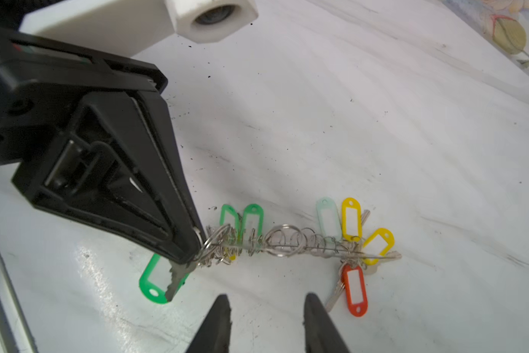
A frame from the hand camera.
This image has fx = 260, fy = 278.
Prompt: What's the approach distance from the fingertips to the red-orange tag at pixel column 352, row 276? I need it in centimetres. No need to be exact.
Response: 13 cm or so.

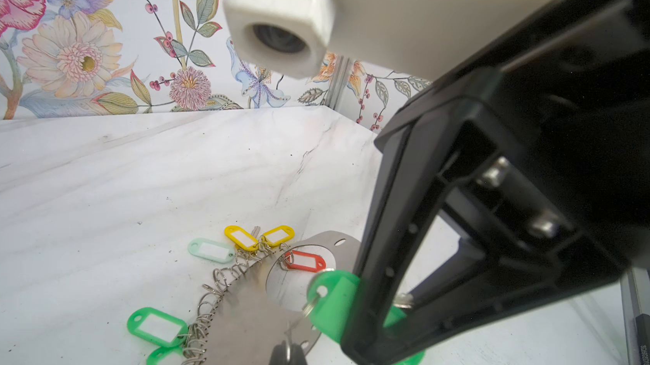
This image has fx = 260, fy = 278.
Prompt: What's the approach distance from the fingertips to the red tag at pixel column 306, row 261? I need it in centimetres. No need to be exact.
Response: 17 cm or so.

